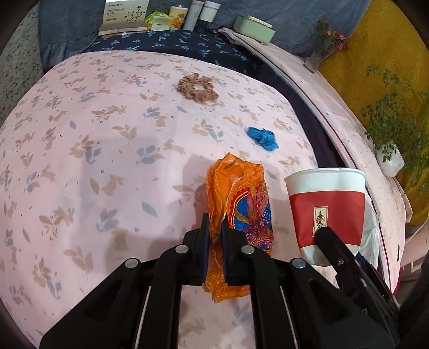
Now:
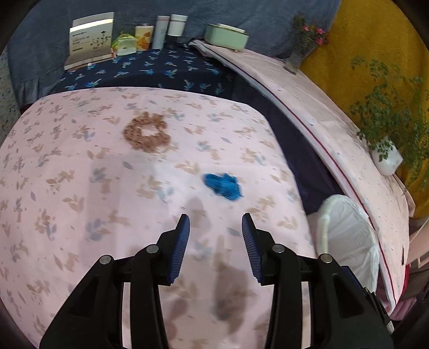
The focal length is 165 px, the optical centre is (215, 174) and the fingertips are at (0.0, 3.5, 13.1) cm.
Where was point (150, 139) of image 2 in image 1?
[204, 93]
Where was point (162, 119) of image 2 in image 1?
[210, 81]
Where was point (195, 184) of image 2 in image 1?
[240, 133]
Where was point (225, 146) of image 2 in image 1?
[261, 113]
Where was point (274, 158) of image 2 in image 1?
[298, 130]
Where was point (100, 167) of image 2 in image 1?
[154, 106]
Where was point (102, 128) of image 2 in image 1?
[153, 79]
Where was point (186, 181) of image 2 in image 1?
[232, 130]
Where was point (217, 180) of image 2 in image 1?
[258, 131]
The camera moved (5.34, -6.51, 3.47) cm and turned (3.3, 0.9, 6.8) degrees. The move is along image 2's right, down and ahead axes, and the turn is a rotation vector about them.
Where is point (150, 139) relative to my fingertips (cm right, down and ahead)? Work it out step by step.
Same point in image 1: (204, 93)
Lens distortion: small
Corrected for the turn = (204, 93) rotated by (-3.3, -0.9, -6.8) degrees = (193, 106)
Parallax in x = 193 - 150 = 43 px
Pixels from centre = 193 - 215 = -22 px
Depth = (focal length * move right - pixels from centre * move ahead) / parallax = (165 * 5.34 - (-22) * 3.47) / 43 = (881.1 - (-76.34)) / 43 = 957.44 / 43 = 22.3 cm
Right of the camera ~ -9.4 cm
Down from the camera ~ -5.0 cm
Offset = (right, down, depth) - fingertips = (-9.4, -5.0, 22.3) - (0.0, 3.5, 13.1) = (-9.4, -8.5, 9.2) cm
Is that point where the fingertips would close? no
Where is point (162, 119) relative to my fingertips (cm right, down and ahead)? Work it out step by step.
Same point in image 1: (210, 81)
Lens distortion: large, but it mostly cancels out here
Corrected for the turn = (210, 81) rotated by (-3.3, -0.9, -6.8) degrees = (197, 94)
Parallax in x = 197 - 162 = 35 px
Pixels from centre = 197 - 215 = -18 px
Depth = (focal length * move right - pixels from centre * move ahead) / parallax = (165 * 5.34 - (-18) * 3.47) / 35 = (881.1 - (-62.46)) / 35 = 943.56 / 35 = 27.0 cm
Right of the camera ~ -9.3 cm
Down from the camera ~ -9.6 cm
Offset = (right, down, depth) - fingertips = (-9.3, -9.6, 27.0) - (0.0, 3.5, 13.1) = (-9.3, -13.1, 13.9) cm
Is that point where the fingertips would close? no
